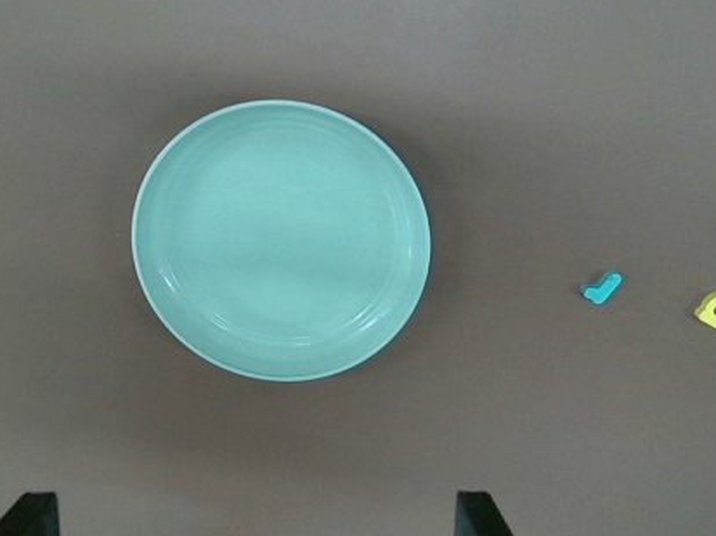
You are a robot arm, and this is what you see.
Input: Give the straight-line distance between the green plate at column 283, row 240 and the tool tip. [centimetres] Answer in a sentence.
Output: Measured at the fingertips, my distance to the green plate at column 283, row 240 is 30.4 centimetres.
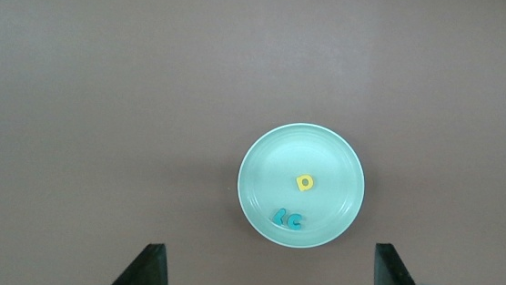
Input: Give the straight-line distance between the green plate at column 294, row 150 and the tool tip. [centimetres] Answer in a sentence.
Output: Measured at the fingertips, my distance to the green plate at column 294, row 150 is 40.2 centimetres.
